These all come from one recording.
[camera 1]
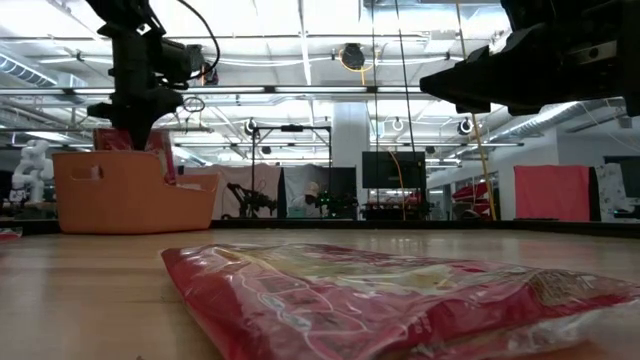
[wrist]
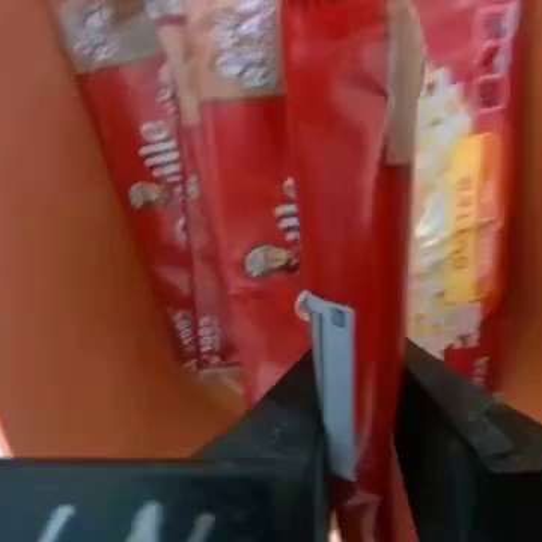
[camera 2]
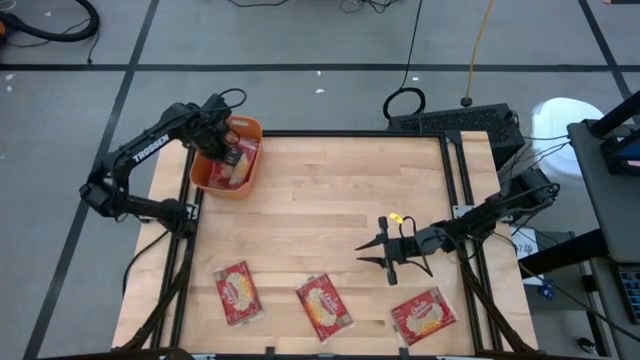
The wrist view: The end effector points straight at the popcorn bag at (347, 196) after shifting 0.8 cm left and 4.4 cm up.
